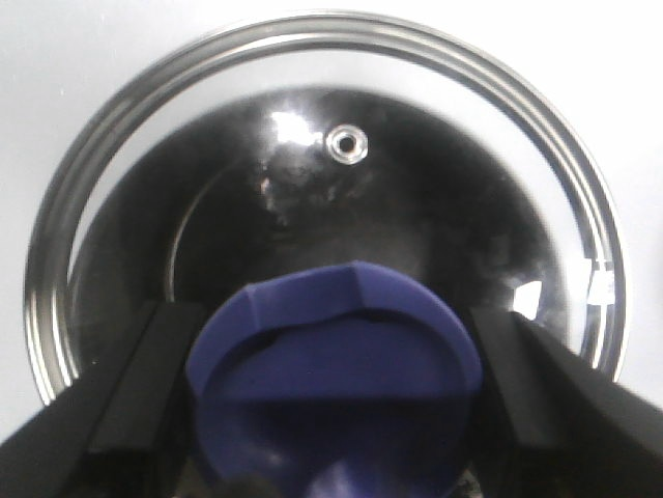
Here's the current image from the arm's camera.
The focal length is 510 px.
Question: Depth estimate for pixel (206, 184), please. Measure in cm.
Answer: 23.7

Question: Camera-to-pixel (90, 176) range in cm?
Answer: 23.7

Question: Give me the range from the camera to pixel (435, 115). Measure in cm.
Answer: 23.4

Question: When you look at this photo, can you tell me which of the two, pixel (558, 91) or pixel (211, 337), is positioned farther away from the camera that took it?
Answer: pixel (558, 91)

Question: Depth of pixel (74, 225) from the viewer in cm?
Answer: 23.2

